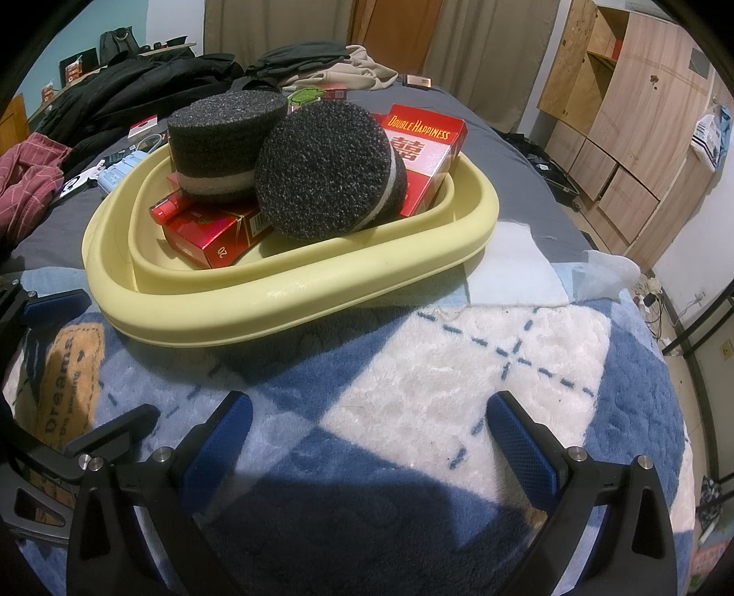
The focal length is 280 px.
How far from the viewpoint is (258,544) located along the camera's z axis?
79 mm

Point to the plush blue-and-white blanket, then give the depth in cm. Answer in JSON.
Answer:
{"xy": [459, 381], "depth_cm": 12.5}

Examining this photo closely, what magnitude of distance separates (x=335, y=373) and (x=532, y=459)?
0.087 metres

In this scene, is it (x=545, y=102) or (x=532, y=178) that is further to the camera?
(x=545, y=102)

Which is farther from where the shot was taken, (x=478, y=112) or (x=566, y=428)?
(x=478, y=112)

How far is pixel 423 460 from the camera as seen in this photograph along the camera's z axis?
105 millimetres

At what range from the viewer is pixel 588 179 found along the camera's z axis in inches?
49.41

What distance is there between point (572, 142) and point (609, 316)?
208.3 centimetres

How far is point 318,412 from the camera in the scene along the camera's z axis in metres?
0.113

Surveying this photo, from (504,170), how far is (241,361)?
338 mm

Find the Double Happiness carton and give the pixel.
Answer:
(422, 156)

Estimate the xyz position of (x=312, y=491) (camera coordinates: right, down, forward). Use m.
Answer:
(-0.020, 0.069, 0.095)

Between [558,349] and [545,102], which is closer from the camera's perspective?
[558,349]

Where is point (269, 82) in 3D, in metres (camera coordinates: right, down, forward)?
(-0.165, -0.403, 0.355)

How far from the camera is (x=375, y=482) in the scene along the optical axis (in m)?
0.099

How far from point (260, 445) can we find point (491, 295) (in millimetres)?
144

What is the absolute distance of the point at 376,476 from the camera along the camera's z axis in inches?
3.93

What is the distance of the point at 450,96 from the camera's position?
23.56 inches

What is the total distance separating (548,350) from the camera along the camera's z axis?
140 mm
